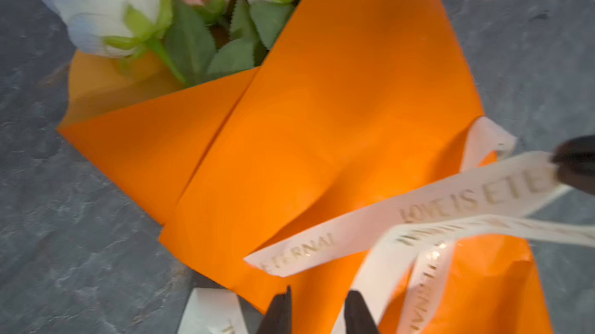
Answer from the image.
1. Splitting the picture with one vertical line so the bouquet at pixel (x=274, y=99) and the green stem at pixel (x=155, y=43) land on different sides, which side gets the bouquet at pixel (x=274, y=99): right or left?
right
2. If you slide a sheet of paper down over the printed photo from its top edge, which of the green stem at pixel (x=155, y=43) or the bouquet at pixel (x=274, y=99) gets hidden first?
the green stem
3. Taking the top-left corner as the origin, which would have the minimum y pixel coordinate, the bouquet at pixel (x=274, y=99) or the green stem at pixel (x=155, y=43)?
the green stem
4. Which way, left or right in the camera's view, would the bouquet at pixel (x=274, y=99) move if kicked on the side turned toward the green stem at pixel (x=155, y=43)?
right
